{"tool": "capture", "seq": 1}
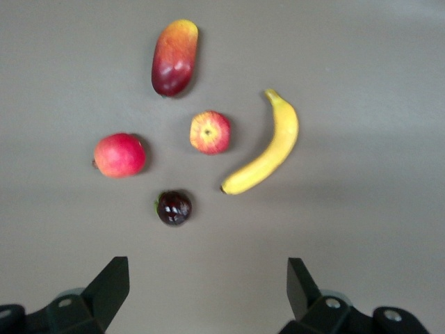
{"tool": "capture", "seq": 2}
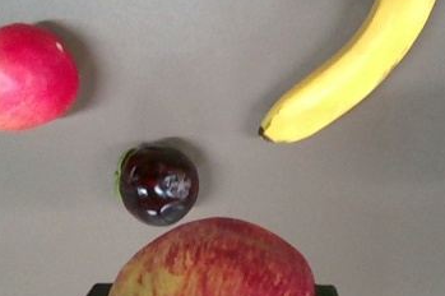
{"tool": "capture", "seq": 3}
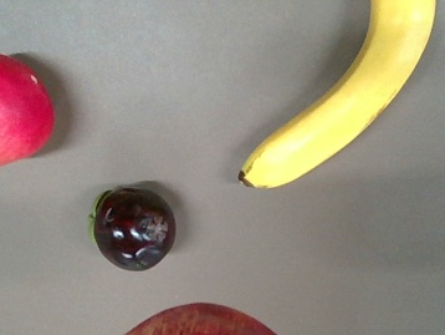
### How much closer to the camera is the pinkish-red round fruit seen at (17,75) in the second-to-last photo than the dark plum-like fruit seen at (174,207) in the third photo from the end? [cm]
12.4

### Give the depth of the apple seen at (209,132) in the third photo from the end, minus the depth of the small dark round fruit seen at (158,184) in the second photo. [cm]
5.6

